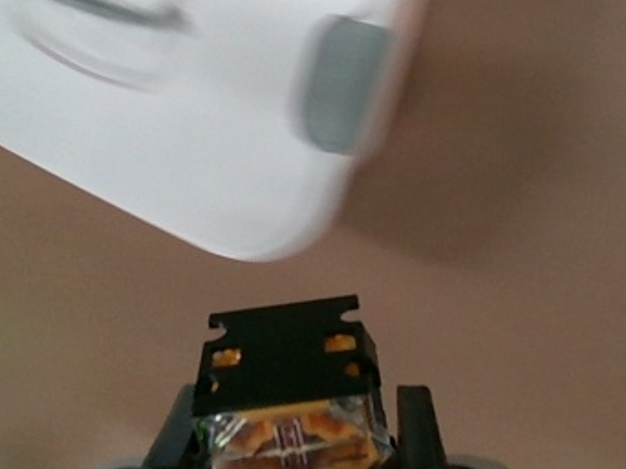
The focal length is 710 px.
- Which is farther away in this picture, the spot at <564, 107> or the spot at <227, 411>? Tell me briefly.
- Probably the spot at <564, 107>.
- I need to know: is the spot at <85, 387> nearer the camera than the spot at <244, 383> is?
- no
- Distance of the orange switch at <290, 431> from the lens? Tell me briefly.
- It's about 12.5 centimeters away.
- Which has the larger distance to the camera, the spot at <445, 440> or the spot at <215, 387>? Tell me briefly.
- My answer is the spot at <445, 440>.
